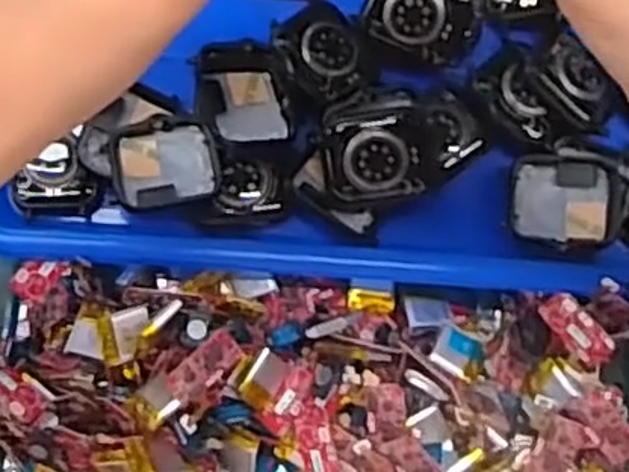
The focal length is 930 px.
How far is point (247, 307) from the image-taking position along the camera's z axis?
1.165ft

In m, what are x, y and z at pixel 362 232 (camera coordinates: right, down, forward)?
(0.019, -0.001, 0.371)

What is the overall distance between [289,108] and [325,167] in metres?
0.030

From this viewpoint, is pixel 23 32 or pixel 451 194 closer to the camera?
pixel 23 32

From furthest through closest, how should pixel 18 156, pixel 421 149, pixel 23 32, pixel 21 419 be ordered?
pixel 421 149
pixel 21 419
pixel 18 156
pixel 23 32

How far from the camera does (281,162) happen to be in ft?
1.222

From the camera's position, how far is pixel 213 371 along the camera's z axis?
333 millimetres

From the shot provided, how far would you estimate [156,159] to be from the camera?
1.209 feet

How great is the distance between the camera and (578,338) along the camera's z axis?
35.7 cm

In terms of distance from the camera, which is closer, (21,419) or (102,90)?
(102,90)

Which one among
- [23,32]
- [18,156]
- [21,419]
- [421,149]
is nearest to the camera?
[23,32]

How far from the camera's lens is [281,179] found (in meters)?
0.373

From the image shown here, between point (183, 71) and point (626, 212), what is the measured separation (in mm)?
187

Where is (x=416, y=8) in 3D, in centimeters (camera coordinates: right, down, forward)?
(4.1, -9.1, 37.9)

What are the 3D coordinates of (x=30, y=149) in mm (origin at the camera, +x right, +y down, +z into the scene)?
(-65, -20, 208)

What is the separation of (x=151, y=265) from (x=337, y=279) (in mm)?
75

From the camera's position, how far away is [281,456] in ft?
1.196

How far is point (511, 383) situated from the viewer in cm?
37.6

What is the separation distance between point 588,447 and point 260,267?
142mm

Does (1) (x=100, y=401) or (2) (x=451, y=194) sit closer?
(1) (x=100, y=401)

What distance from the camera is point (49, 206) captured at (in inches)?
14.52

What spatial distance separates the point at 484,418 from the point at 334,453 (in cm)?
5.6
